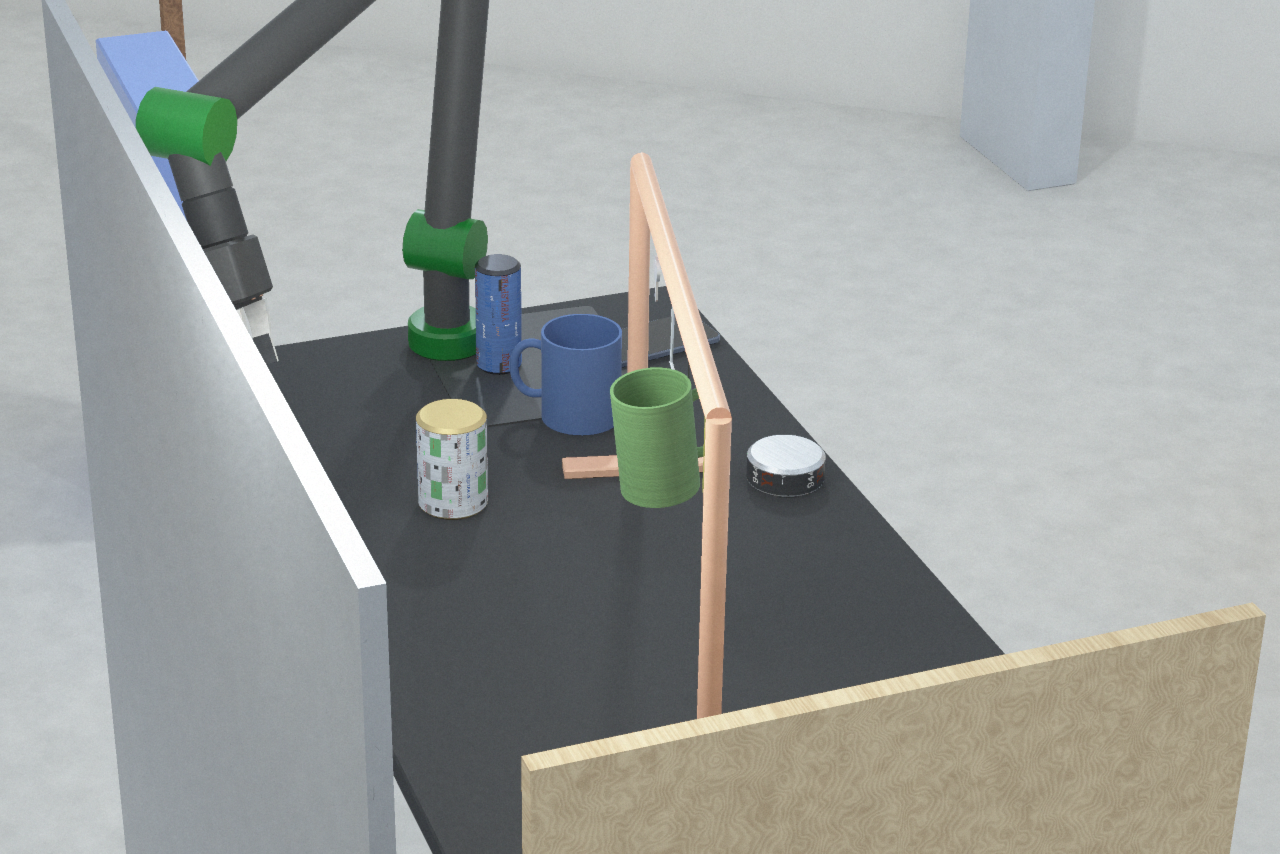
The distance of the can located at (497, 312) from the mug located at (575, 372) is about 17 cm.
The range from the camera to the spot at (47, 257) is 535 cm.
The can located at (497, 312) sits 305 cm from the camera.
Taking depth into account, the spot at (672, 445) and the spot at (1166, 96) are 374 cm apart.
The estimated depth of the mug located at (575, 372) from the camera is 293 cm.
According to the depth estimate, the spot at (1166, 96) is 591 cm from the camera.
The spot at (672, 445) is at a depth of 242 cm.
